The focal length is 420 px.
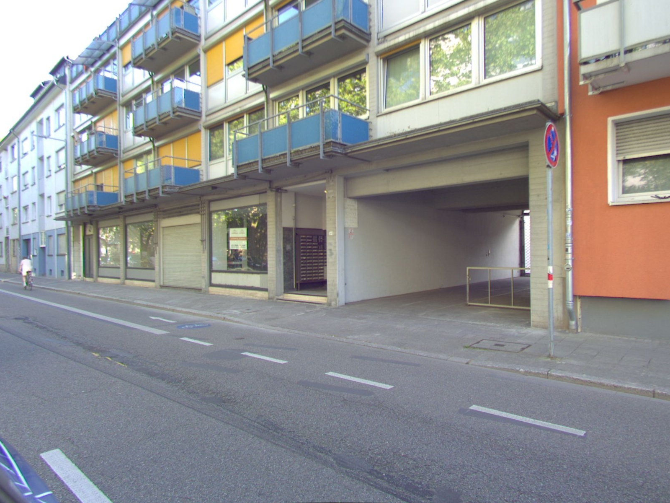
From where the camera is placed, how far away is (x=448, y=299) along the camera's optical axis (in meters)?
11.7

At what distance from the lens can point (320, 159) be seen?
9.83m

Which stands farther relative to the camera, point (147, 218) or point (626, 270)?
point (147, 218)

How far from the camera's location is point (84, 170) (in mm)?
24897

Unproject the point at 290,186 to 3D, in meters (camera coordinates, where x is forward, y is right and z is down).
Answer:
(12.52, -1.33, -1.88)

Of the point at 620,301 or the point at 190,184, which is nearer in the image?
the point at 620,301

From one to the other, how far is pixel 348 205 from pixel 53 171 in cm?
2705

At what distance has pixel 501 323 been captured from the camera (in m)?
8.01

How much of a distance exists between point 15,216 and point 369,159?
43344mm

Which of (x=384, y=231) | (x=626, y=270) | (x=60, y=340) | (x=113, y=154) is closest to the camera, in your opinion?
(x=626, y=270)

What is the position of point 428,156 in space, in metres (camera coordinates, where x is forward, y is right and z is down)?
(9.05, 2.04, -2.01)

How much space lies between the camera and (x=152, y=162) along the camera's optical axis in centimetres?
1819

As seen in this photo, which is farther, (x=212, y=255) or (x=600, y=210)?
(x=212, y=255)

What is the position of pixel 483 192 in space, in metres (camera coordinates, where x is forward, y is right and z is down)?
(13.49, 4.82, -1.87)

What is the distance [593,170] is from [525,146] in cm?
168

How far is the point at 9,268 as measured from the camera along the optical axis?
140 ft

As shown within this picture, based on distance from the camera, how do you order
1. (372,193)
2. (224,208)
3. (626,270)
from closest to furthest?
1. (626,270)
2. (372,193)
3. (224,208)

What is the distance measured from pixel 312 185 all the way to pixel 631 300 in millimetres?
7997

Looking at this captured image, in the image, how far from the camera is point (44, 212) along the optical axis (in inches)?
1306

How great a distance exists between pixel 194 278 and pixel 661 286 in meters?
14.5

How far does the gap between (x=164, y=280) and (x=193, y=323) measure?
8816 mm

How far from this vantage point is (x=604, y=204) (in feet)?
21.8

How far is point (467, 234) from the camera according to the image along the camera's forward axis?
54.7 ft
